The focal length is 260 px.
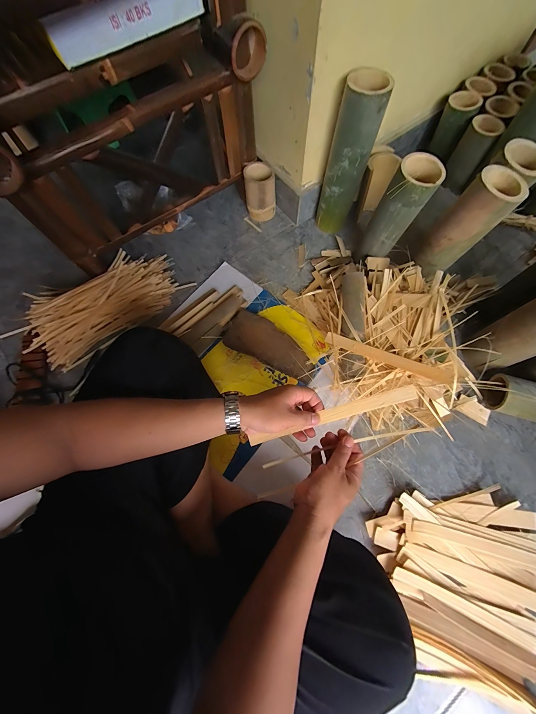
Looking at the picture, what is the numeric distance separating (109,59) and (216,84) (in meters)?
0.197

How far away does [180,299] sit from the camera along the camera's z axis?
28.59 inches

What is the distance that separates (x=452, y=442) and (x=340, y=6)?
0.848m

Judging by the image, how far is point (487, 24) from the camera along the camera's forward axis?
64.4cm

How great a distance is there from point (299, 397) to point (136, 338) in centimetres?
28.3

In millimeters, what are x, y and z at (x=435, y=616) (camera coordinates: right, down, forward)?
(310, 481, 485)

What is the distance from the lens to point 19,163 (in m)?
0.463

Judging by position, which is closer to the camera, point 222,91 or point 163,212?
point 222,91

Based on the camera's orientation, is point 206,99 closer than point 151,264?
Yes

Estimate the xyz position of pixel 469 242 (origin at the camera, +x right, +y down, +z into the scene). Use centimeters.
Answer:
(42.8, -24.5, 55.8)

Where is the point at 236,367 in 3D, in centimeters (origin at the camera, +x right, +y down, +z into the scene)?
(-8.0, 2.7, 66.4)

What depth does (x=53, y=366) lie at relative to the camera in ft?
2.166

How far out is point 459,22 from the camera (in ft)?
1.962

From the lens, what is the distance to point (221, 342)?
68.1cm

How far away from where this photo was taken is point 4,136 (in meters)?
0.477

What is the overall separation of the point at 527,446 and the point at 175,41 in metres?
1.145

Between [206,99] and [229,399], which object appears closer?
[229,399]

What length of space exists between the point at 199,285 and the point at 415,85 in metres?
0.779

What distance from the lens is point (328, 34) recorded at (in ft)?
1.490

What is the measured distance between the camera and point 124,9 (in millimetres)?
434

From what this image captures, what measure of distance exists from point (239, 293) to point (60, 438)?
51.6 cm
